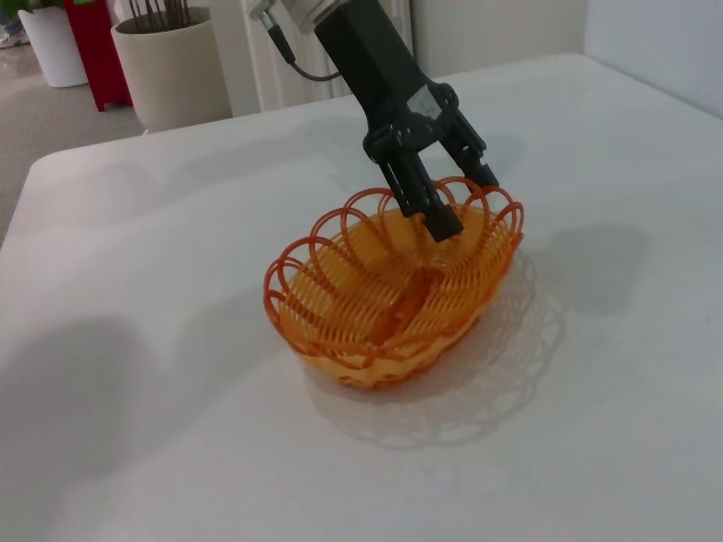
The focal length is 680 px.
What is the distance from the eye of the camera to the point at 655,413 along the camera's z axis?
12.24 inches

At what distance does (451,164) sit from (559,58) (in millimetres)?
280

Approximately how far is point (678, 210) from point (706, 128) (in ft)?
0.47

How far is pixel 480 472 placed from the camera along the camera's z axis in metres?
0.29

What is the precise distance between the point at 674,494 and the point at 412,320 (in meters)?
0.15

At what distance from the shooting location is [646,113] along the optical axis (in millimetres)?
597

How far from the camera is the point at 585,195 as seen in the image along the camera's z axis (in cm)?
48.6

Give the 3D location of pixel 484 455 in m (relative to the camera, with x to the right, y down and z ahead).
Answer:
(0.050, 0.080, 0.301)

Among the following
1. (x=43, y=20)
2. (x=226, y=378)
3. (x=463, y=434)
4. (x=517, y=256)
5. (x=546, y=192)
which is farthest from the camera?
(x=43, y=20)

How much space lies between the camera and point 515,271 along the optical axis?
0.42 metres

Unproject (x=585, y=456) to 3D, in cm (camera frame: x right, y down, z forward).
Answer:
(9.3, 7.9, 29.5)

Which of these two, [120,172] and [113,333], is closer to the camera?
[113,333]

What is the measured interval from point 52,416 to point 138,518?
94 millimetres

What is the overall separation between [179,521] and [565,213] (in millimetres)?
313

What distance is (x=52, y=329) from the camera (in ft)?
1.38

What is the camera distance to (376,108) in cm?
36.0

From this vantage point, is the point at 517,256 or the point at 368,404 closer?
the point at 368,404

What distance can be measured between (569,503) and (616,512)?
0.02 metres

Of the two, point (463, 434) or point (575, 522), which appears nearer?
point (575, 522)

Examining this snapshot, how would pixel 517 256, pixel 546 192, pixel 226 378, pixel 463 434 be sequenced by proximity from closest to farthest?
pixel 463 434
pixel 226 378
pixel 517 256
pixel 546 192

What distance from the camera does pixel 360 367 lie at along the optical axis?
32.8cm

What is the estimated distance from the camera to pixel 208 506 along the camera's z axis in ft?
0.97

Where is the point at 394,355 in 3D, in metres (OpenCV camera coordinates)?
(0.012, 0.039, 0.322)
